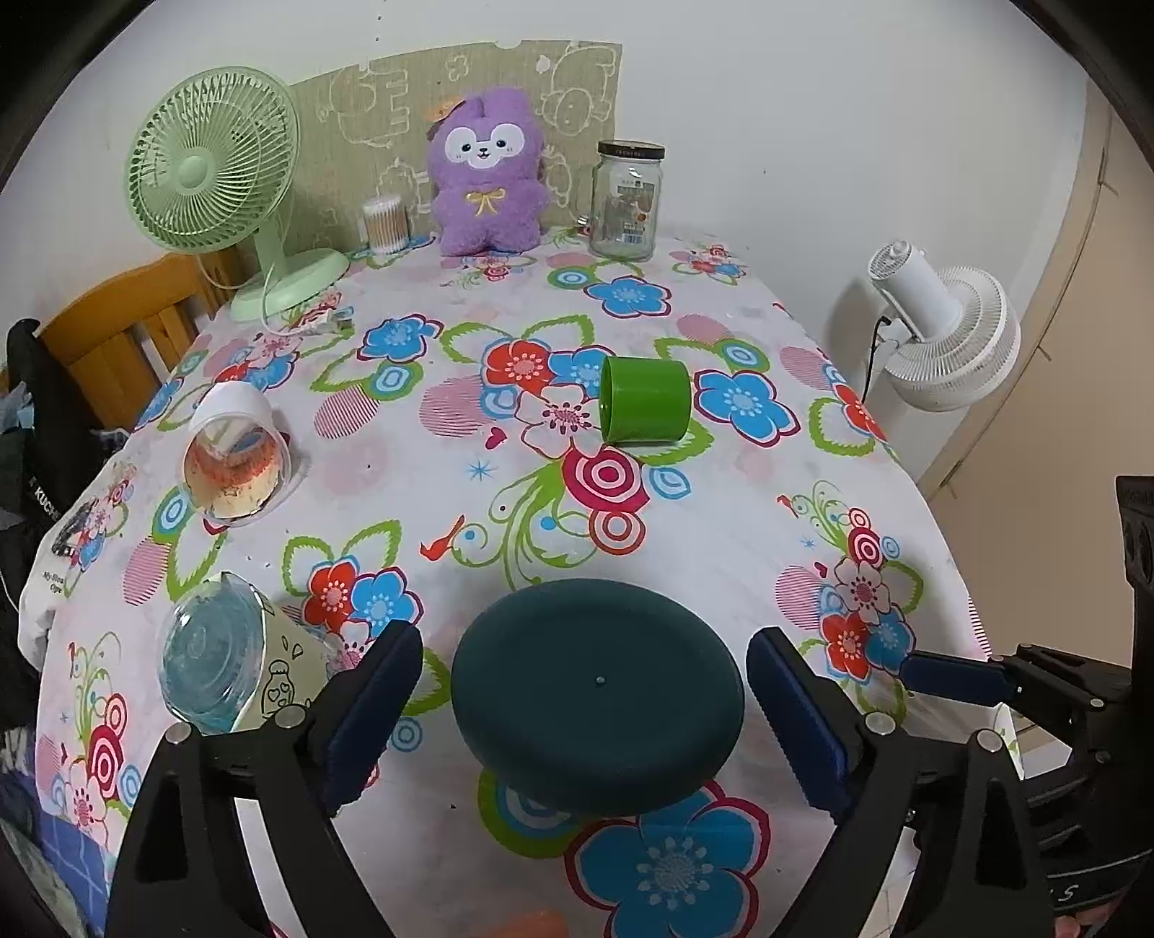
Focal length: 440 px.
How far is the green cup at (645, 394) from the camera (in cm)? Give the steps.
Real size ≈ 5.1 cm
Edges: (645, 358), (645, 446)
Apparent size = 446 - 358 = 88 px
Distance = focal length * real size / apparent size = 440 * 5.1 / 88 = 25.5 cm
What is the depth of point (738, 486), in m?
0.25
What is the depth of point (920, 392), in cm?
52.7
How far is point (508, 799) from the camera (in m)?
0.15
